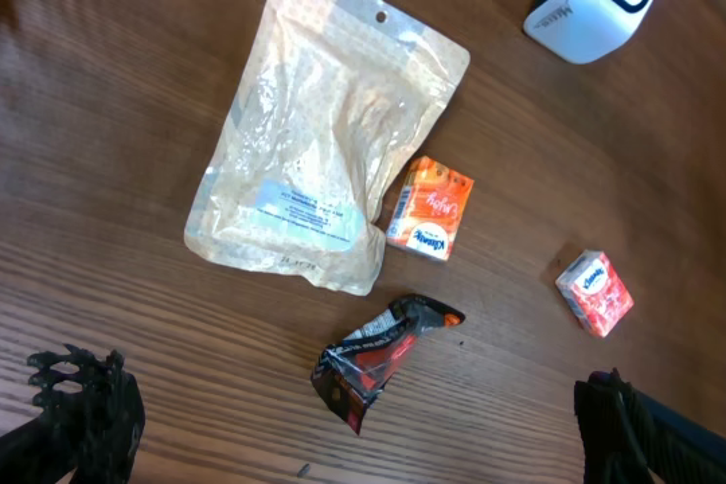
Q: Where does the white packet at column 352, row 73 sit relative to the end effector, in its frame, along all three axes? Reply in plain English.
A: It's 0.9 cm left, 4.3 cm up and 27.6 cm forward.
Q: Is the white barcode scanner higher or lower than the gripper's aim point in the wrist camera, and by what distance? Reply in plain English.
A: Move 7.5 cm up.
Q: lateral offset of the white barcode scanner from the end effector's fingertips. Reply in plain English.
A: 19.5 cm right.
Q: Please estimate how far the white barcode scanner lies ahead of the gripper tips along its pointing axis. Reply in plain English.
A: Estimated 36.3 cm.
